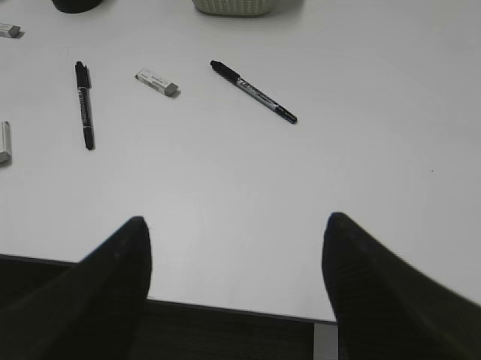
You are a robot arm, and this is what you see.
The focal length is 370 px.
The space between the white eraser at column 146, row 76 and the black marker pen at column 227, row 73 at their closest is 53 mm.
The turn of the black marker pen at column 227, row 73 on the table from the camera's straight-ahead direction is 43 degrees.
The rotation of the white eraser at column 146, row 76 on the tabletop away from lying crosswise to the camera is 37 degrees.
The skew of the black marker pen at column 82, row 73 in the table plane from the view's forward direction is 13 degrees.
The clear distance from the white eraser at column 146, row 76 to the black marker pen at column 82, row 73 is 56 mm.
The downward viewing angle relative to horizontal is 61 degrees.
